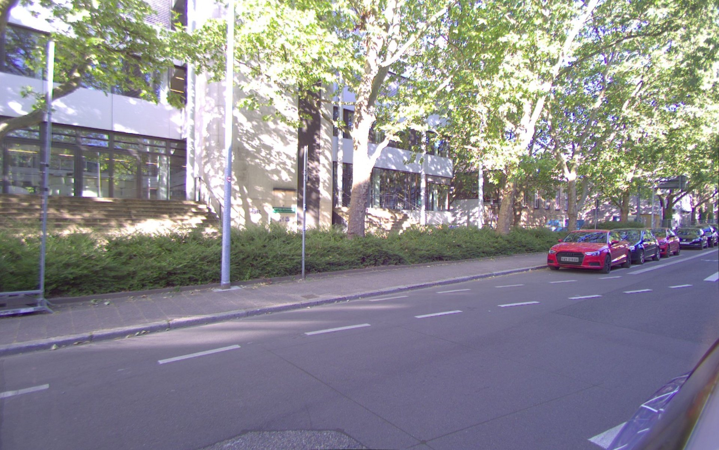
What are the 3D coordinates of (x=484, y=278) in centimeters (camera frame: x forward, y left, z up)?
(1071, -375, -161)

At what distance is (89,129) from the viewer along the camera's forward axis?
1728 cm

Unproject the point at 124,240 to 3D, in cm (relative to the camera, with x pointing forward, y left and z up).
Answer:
(806, 498, -41)

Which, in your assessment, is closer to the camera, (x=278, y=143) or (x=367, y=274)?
(x=367, y=274)

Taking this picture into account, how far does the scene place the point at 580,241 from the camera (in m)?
12.7

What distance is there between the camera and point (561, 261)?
12.6 m

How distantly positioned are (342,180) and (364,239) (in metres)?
10.7

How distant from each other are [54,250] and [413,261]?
30.5 ft

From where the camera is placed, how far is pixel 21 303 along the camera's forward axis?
5.59 metres

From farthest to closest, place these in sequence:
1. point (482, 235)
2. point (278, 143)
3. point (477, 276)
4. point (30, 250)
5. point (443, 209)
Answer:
point (443, 209) → point (278, 143) → point (482, 235) → point (477, 276) → point (30, 250)

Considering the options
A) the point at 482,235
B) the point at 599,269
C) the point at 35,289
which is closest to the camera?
the point at 35,289

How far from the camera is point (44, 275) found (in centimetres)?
588

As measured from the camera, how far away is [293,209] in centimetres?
1844

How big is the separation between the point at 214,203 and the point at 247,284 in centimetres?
928

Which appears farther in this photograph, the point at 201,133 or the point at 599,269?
the point at 201,133

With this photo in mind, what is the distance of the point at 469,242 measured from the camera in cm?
1471

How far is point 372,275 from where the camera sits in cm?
999

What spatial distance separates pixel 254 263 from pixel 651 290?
9.20m

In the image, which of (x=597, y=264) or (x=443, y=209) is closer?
(x=597, y=264)

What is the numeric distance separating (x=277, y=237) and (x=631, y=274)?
10654 mm

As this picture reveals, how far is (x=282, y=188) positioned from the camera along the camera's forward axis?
1792 cm

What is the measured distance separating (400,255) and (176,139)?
14.4 metres

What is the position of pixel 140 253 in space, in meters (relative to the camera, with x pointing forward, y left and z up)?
(7.74, 4.46, -0.66)
